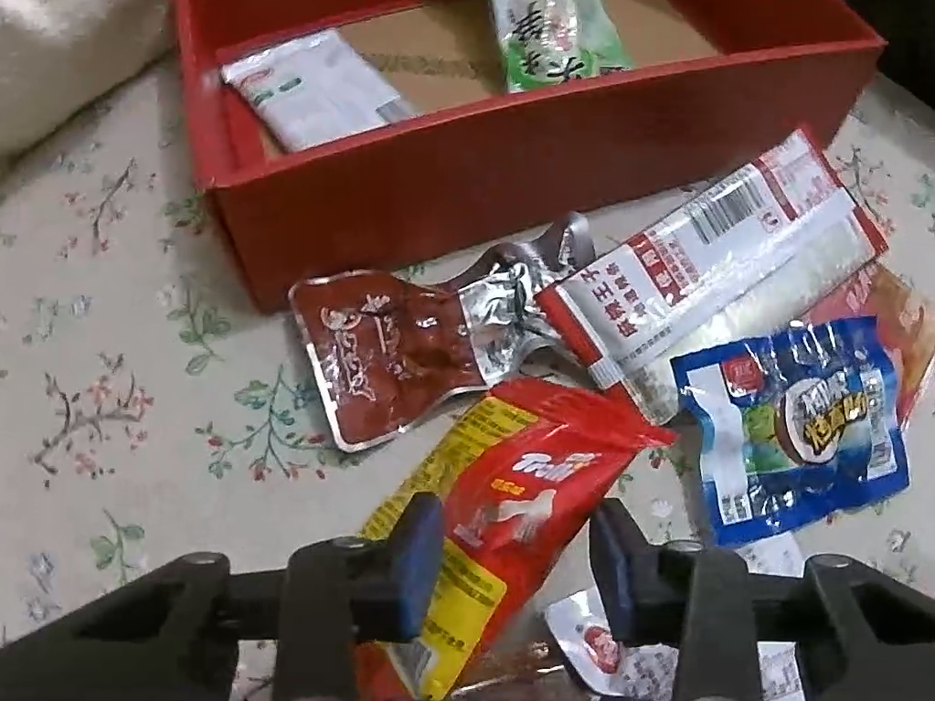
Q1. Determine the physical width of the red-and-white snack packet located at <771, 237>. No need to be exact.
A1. 52 mm

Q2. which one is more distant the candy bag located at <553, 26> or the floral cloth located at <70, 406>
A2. the candy bag

